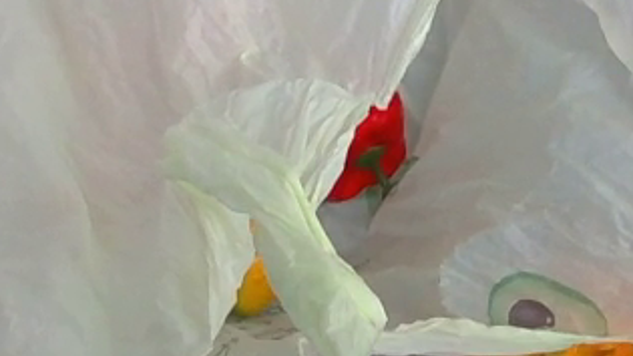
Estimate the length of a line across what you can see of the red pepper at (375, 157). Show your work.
Physical size ≈ 5.5 cm
Edge pixels: (361, 192), (399, 101)
Size in the image = √((399 − 361)² + (192 − 101)²) = 99 px
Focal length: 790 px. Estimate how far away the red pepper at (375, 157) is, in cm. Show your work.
Depth = focal length × physical size ÷ size in the image = 790 × 5.5 ÷ 99 = 43.9 cm
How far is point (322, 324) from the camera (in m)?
0.129
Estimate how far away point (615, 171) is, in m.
0.347
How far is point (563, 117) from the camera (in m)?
0.368
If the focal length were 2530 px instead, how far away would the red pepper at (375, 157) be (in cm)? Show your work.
Depth = focal length × physical size ÷ size in the image = 2530 × 5.5 ÷ 99 = 140.6 cm
